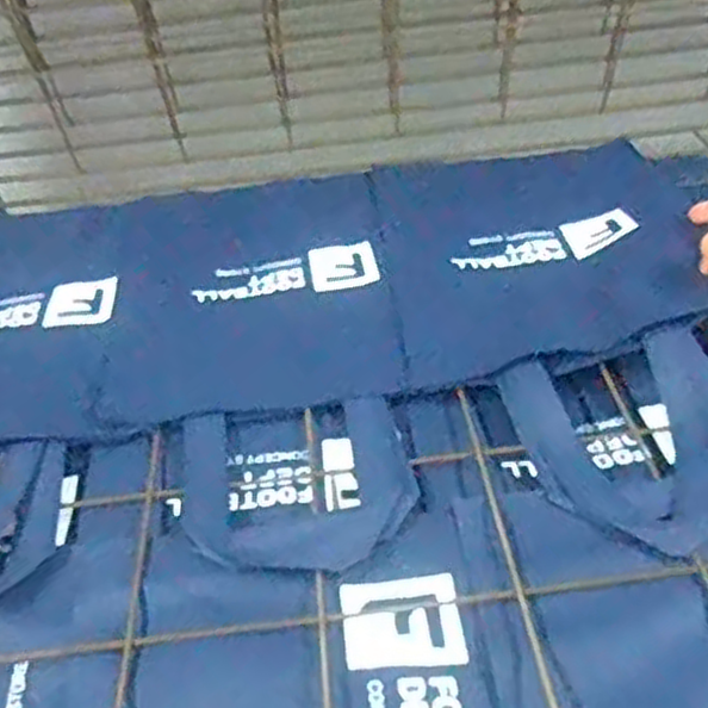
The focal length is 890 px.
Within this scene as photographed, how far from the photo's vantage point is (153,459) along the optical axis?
56.3 centimetres

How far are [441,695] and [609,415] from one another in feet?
0.76

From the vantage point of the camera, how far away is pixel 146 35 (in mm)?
756

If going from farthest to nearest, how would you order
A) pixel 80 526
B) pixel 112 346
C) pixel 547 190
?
1. pixel 547 190
2. pixel 112 346
3. pixel 80 526

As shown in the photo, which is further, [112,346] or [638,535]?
[112,346]

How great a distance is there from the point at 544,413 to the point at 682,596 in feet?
0.49

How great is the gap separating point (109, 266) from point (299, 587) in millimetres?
381

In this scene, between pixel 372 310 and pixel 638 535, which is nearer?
pixel 638 535

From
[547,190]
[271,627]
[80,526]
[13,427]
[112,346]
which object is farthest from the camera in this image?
[547,190]

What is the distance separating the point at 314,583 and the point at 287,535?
0.128 feet

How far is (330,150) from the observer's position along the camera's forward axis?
85.3 centimetres

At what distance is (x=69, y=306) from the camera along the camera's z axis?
0.71 m

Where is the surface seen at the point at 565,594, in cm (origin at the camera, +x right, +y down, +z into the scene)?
(11.1, 12.6, 46.2)

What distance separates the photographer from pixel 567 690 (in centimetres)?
42.3

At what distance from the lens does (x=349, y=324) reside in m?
0.66

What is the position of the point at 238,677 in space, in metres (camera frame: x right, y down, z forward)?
(-0.056, 0.159, 0.435)

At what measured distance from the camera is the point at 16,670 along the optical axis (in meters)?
0.45

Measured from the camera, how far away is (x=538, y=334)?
0.63 m

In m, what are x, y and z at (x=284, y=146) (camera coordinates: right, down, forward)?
(-0.066, -0.196, 0.841)

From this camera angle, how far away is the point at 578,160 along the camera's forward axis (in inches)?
32.32

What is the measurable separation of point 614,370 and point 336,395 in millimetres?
187

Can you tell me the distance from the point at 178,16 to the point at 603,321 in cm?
43.1

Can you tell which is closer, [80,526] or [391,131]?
[80,526]
